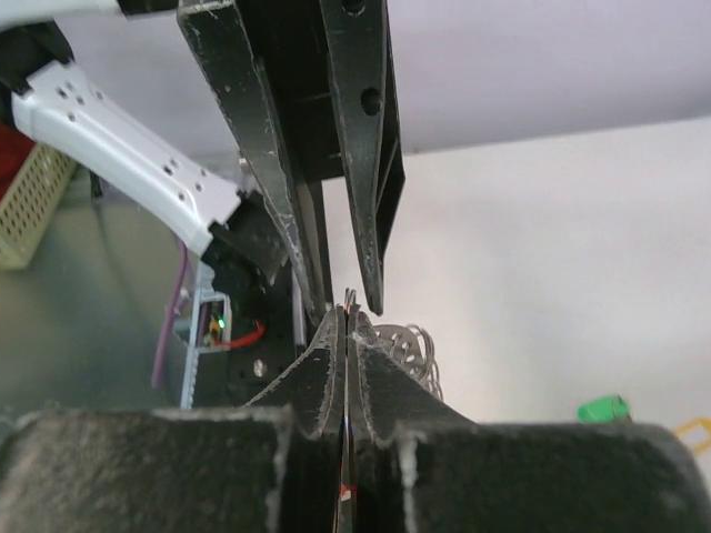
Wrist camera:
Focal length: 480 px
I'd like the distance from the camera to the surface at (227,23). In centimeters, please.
About 15.4 centimeters.
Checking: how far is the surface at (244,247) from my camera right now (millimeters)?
About 433 millimeters.
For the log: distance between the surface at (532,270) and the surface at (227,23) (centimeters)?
About 48.8 centimeters.
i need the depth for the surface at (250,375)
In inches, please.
About 19.4 inches.
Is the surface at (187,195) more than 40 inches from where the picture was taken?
No.
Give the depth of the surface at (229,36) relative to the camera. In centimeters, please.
About 15.7 centimeters.
